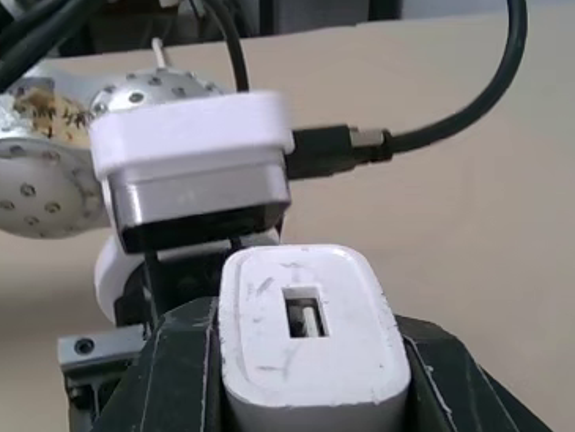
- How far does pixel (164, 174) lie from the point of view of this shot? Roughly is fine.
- ~15 centimetres
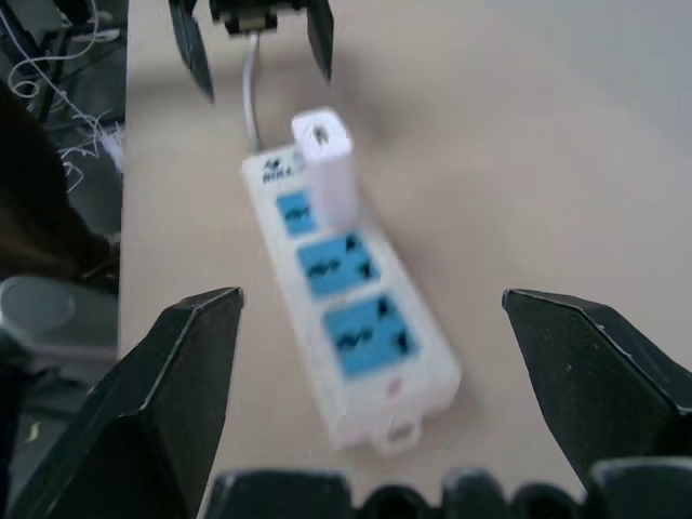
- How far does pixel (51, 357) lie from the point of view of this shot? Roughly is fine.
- ~42 centimetres
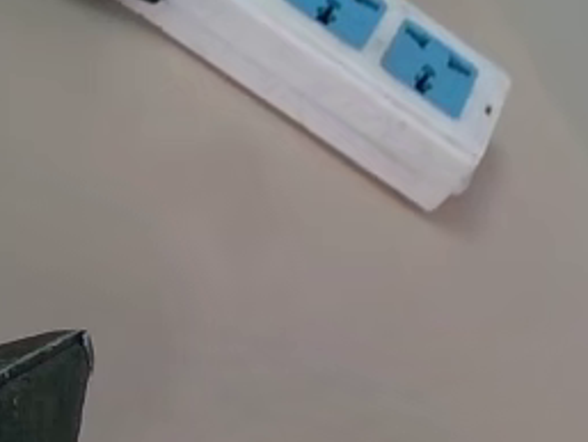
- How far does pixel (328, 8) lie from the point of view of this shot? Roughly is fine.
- ~32 centimetres
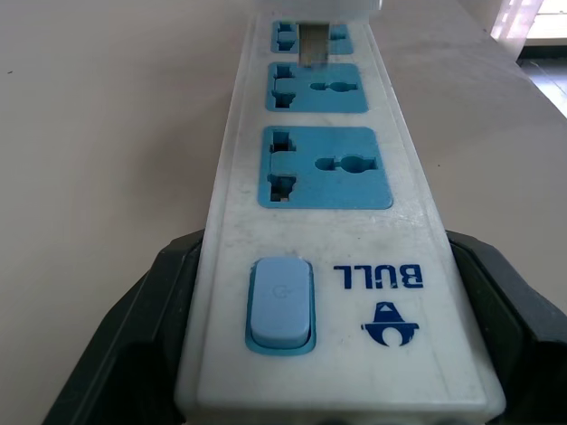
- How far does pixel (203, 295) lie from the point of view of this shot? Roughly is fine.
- ~7 centimetres
